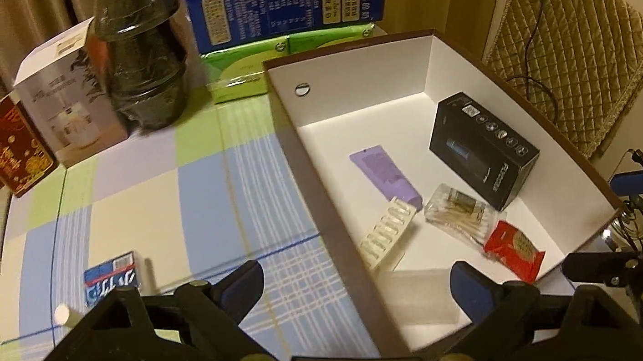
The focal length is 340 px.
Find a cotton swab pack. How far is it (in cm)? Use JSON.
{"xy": [459, 211], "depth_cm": 35.0}
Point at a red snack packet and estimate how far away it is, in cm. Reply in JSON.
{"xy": [515, 248], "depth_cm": 32.0}
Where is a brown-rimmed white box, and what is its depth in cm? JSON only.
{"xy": [365, 76], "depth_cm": 44.8}
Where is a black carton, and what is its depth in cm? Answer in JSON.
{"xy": [482, 147], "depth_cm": 35.8}
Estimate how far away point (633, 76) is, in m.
0.525
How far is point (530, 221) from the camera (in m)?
0.375
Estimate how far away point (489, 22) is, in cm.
91.6
